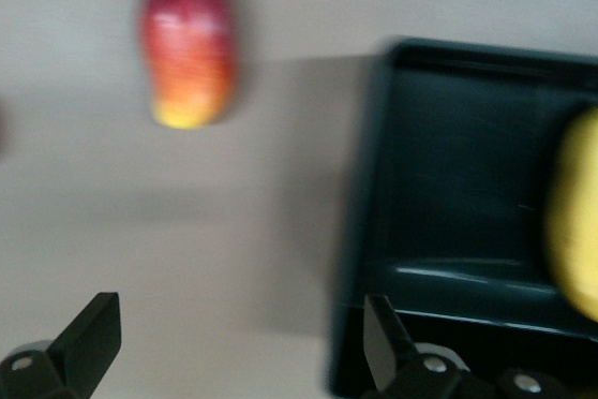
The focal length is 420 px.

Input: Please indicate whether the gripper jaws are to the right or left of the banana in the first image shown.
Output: left
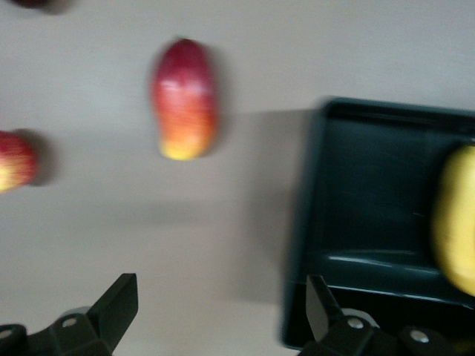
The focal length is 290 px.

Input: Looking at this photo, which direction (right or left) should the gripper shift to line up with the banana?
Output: right
